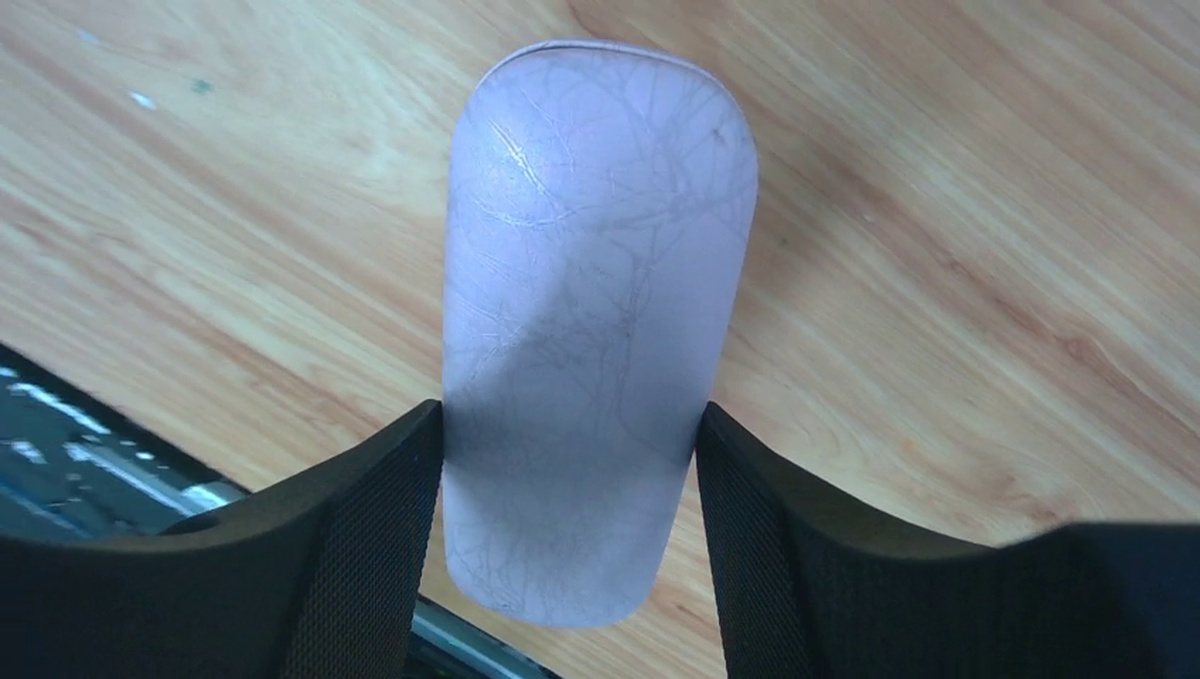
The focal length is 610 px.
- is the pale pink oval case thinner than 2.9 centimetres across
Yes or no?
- no
